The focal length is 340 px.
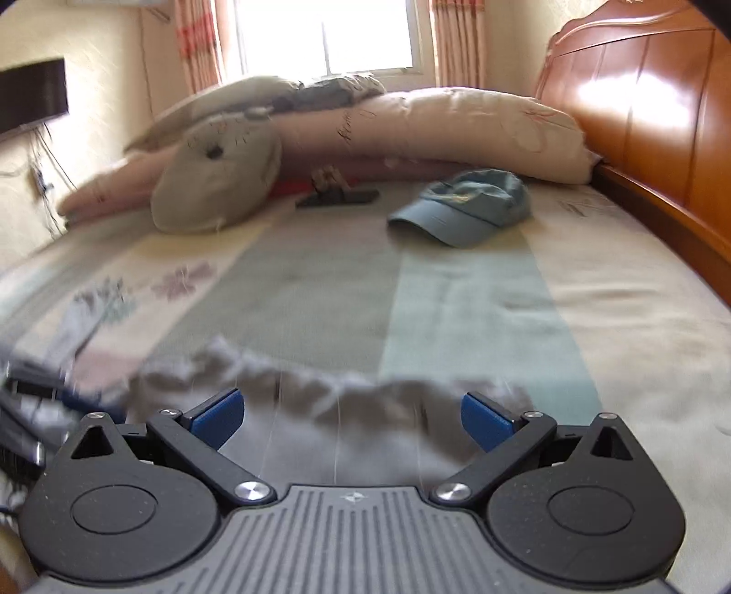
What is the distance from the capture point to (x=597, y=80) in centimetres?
62.0

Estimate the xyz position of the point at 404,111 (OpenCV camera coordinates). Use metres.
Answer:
(0.111, -0.459, 0.669)

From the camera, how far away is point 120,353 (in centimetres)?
31.9

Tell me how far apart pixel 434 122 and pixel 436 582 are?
0.79 m

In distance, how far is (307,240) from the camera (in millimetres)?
500

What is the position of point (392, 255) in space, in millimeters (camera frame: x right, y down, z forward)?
(47, -75, 430)

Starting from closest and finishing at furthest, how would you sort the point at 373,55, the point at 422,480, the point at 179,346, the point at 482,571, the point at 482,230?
the point at 482,571
the point at 422,480
the point at 179,346
the point at 482,230
the point at 373,55

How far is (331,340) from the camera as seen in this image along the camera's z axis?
301 mm

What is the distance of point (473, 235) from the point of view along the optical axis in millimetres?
447

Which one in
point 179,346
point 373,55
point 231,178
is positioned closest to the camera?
point 179,346

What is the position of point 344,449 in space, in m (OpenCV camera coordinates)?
(-0.007, 0.085, 0.204)

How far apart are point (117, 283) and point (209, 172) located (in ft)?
1.01

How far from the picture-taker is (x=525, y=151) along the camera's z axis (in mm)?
615

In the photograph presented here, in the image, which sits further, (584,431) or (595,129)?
(595,129)

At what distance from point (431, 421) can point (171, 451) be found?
6.20 inches

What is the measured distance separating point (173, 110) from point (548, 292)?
1.16 metres

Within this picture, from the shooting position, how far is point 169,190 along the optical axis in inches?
25.43

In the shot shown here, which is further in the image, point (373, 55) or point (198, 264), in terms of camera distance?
point (373, 55)

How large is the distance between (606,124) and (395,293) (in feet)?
2.69

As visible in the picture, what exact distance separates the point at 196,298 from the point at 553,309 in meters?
0.41

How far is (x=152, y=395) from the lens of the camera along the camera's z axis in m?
0.25

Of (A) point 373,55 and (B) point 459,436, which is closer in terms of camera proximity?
(B) point 459,436

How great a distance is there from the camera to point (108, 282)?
486mm
